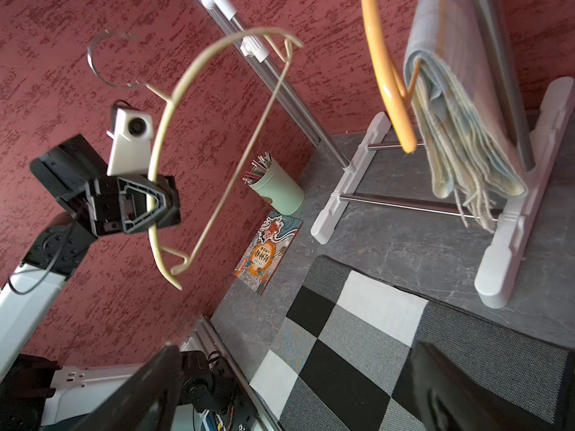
* **closest to lens, point <6, 186> or point <225, 75>:** point <6, 186>
* **measured distance point <225, 75> to point <4, 186> (millimetres):** 596
* **depth reading for point <4, 186> (millimetres):** 588
